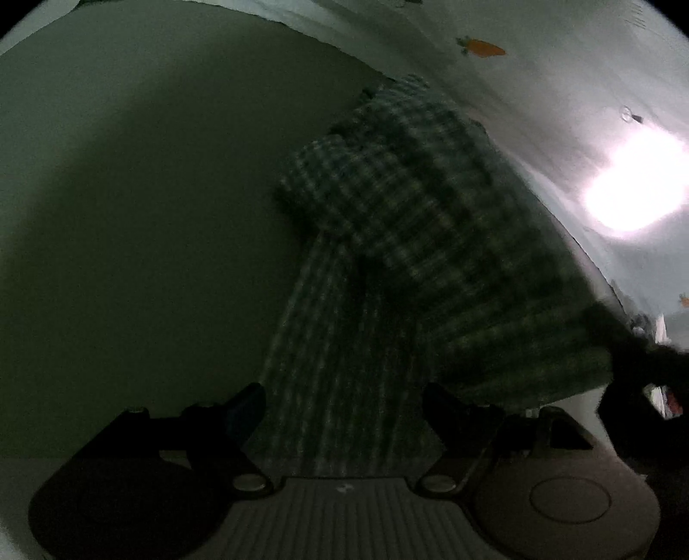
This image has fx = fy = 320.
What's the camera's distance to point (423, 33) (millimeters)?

337 mm

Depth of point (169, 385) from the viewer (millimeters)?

139 mm

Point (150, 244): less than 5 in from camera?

No

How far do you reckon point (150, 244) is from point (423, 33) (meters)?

0.459 m

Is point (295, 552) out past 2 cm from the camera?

Yes

